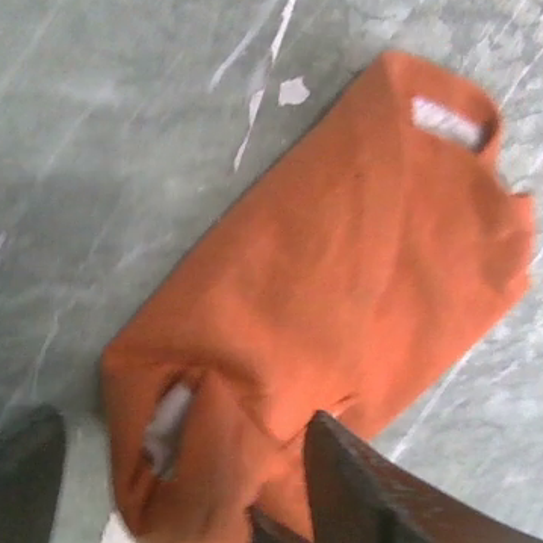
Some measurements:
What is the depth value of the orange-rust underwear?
16.0 centimeters
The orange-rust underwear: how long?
15.2 centimeters
